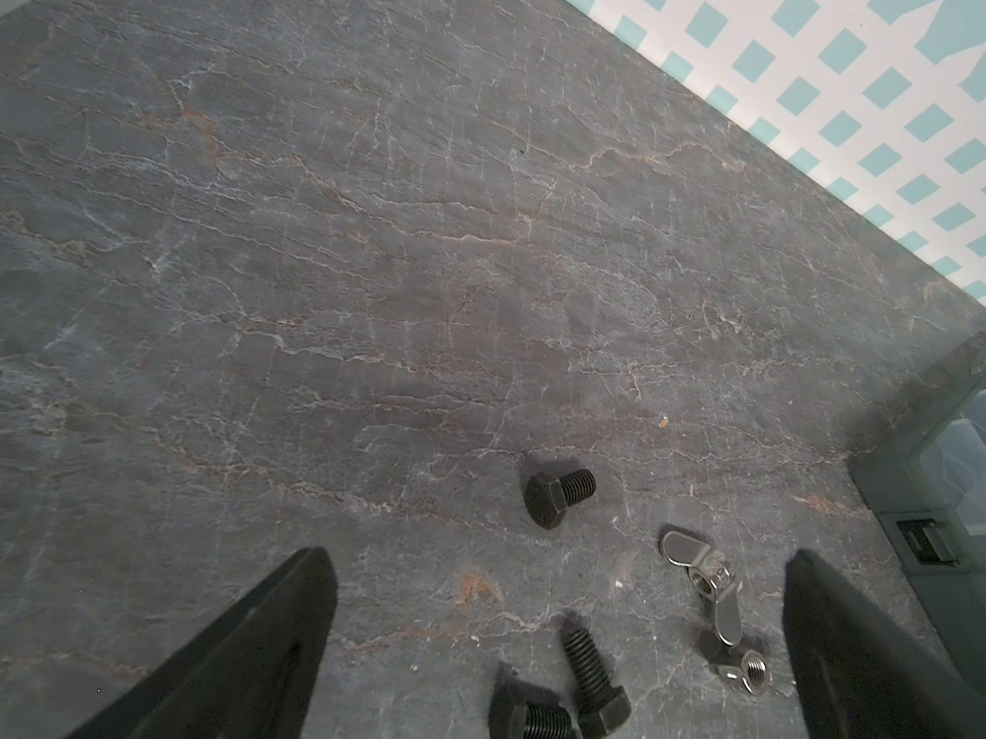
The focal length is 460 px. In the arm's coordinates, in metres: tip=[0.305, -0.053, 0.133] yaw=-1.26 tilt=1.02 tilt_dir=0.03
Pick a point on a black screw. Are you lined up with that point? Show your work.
Black screw: pixel (558, 497)
Where the gripper would land if lowered vertically: (423, 582)
Gap right in the picture ≈ 0.055 m
Gap up in the picture ≈ 0.033 m
Picture right, in the arm's axes = (cos(yaw), sin(yaw)) = (cos(-1.26), sin(-1.26)) = (0.306, -0.952)
Picture up, in the arm's axes = (-sin(yaw), cos(yaw)) = (0.952, 0.306)
Move = gap right × picture right + gap up × picture up = 0.055 × (0.306, -0.952) + 0.033 × (0.952, 0.306) = (0.048, -0.042) m
Goal = tip + move = (0.305, -0.053) + (0.048, -0.042) = (0.353, -0.095) m
Length of the move = √(0.048² + (-0.042)²) = 0.064 m
Lined up (within 0.02 m)? 0.064 ≥ 0.02, so no
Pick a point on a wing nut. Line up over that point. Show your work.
Wing nut: pixel (704, 577)
Where the gripper would land if lowered vertically: (423, 582)
Gap right in the picture ≈ 0.142 m
Gap up in the picture ≈ 0.002 m
Picture right, in the arm's axes = (cos(yaw), sin(yaw)) = (cos(-1.26), sin(-1.26)) = (0.306, -0.952)
Picture up, in the arm's axes = (-sin(yaw), cos(yaw)) = (0.952, 0.306)
Move = gap right × picture right + gap up × picture up = 0.142 × (0.306, -0.952) + 0.002 × (0.952, 0.306) = (0.045, -0.135) m
Goal = tip + move = (0.305, -0.053) + (0.045, -0.135) = (0.350, -0.188) m
Length of the move = √(0.045² + (-0.135)²) = 0.142 m
Lined up already (within 0.02 m)? 0.142 ≥ 0.02, so no
